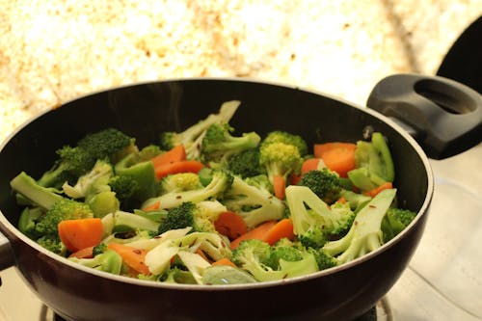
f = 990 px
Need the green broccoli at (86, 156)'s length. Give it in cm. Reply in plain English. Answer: End to end, the green broccoli at (86, 156) spans about 6.2 cm.
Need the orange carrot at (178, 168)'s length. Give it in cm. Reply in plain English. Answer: End to end, the orange carrot at (178, 168) spans about 3.1 cm.
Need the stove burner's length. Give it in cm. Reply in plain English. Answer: End to end, the stove burner spans about 21.0 cm.
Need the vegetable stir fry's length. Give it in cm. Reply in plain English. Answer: End to end, the vegetable stir fry spans about 22.7 cm.
